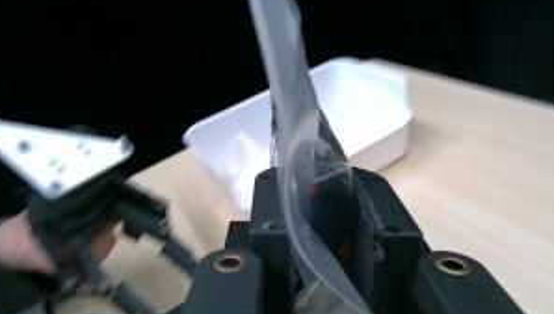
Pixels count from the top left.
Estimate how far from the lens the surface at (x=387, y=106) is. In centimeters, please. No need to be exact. 51cm.
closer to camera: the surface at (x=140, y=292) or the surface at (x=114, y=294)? The surface at (x=114, y=294).
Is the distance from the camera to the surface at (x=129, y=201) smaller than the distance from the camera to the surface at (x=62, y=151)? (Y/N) N.
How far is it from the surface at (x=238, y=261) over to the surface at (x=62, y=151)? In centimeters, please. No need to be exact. 25cm.
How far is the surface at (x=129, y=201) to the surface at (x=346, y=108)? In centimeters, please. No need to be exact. 35cm.
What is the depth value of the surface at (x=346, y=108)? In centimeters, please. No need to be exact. 57cm.
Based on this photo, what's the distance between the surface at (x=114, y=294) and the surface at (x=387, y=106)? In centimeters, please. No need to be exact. 38cm.
